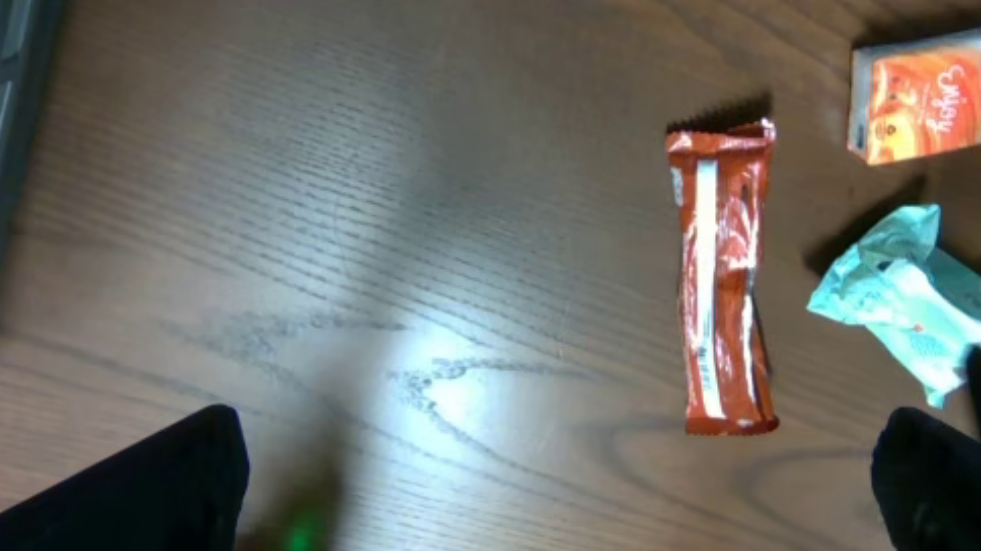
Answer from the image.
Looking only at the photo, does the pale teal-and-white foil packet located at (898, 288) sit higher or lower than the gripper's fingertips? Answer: higher
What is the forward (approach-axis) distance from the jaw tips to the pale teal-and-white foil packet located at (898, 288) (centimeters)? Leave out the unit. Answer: 19.8
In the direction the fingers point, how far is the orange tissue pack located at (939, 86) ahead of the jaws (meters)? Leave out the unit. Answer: 0.219
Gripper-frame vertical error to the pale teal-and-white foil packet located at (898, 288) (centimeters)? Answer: down: 10.0
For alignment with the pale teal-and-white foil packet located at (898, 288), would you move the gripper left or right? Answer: right
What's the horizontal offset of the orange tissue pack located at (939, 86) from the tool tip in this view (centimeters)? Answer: right: 17.2
